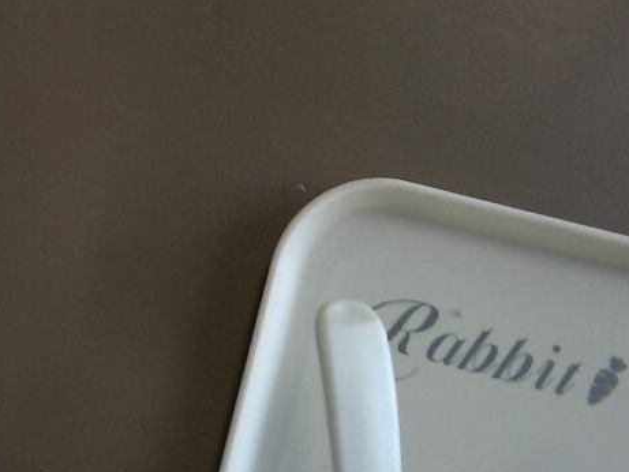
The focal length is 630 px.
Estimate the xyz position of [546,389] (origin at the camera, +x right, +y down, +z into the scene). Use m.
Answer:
(0.074, 0.049, 0.205)

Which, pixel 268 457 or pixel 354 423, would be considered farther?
pixel 268 457

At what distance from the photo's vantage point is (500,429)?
0.20 metres

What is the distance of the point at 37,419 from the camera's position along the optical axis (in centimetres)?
21.4

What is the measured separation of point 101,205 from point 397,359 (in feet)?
0.37

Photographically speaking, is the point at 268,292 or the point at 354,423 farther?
the point at 268,292

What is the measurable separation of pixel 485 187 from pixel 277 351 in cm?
8.7

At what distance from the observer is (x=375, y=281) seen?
208mm

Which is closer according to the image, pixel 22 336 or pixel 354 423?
pixel 354 423

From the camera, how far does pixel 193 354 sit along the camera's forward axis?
212 mm

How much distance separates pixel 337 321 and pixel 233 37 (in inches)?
4.51

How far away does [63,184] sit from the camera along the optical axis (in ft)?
0.71

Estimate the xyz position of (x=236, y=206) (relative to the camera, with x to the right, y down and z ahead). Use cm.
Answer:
(-2.6, -1.0, 21.3)

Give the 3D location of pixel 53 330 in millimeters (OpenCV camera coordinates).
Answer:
(-88, 32, 214)

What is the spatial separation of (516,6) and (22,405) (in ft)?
0.70

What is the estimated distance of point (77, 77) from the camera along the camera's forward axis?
0.709 feet

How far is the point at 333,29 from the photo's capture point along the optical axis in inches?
8.38

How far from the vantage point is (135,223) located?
0.21 m

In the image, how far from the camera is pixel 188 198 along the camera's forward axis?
0.701 ft

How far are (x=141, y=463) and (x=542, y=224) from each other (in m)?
0.15

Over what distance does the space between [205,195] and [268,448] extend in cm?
8.5
